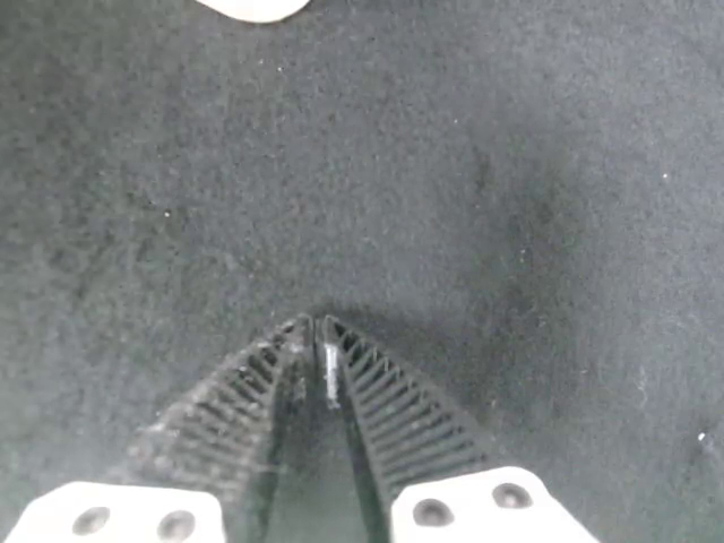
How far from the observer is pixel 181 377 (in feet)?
0.418

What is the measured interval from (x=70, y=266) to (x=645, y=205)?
0.160 metres

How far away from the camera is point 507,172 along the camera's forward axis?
148 mm

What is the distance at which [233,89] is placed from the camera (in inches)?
5.03

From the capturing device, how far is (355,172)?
0.445 feet

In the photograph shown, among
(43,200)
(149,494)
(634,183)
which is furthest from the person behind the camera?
(634,183)

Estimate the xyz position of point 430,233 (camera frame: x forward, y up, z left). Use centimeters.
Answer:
(14.1, 1.1, -1.3)

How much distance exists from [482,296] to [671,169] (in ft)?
0.253

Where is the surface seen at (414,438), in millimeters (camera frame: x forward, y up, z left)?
(98, -32, -6)

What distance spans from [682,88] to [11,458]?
0.215m

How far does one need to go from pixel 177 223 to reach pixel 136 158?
0.018 metres

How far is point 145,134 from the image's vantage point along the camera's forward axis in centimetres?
12.2

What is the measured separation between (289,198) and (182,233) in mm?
27

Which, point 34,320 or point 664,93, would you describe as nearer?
point 34,320

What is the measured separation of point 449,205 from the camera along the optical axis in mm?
143

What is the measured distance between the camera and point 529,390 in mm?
147

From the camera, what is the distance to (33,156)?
0.115 metres

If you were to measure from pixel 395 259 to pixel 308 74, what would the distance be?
0.175ft

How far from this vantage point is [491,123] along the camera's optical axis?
0.482 ft

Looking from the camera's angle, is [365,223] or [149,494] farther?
[365,223]

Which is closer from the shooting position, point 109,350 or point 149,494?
point 149,494

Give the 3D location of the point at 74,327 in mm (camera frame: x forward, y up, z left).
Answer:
(121, -13, 73)

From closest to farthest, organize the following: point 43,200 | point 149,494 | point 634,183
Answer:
point 149,494 → point 43,200 → point 634,183
